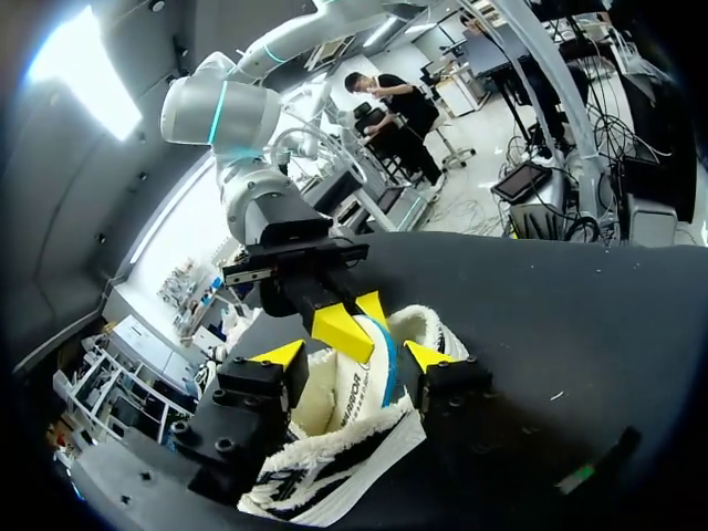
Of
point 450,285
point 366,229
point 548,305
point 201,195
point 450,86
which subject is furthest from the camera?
point 201,195

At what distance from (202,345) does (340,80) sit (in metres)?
6.083

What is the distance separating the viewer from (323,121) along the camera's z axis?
1511 mm

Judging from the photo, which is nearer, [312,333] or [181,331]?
[312,333]

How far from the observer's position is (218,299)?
3822mm

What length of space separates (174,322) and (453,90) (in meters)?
6.577

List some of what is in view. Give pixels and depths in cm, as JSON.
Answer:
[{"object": "insole", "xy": [364, 382], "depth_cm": 12.6}]

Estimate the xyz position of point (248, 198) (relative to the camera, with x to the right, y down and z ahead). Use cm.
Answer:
(-11.6, -6.6, 22.6)

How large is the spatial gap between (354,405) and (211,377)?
1323 mm

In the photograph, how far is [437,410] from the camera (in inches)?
2.60

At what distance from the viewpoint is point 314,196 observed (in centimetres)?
145.3

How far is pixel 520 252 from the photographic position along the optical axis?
16.6cm

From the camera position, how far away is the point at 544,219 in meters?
0.688

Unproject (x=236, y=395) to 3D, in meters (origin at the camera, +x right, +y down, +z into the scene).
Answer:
(-0.047, 0.053, 0.071)

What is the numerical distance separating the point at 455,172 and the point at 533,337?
2.328m

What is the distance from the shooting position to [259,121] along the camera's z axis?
229 millimetres

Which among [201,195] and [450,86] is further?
[201,195]

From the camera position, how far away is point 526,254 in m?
0.160
